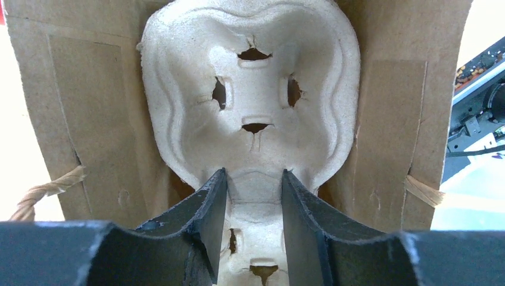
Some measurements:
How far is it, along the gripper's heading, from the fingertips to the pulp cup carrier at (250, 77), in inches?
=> ~1.5 in
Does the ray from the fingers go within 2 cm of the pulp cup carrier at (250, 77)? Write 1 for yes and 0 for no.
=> 0
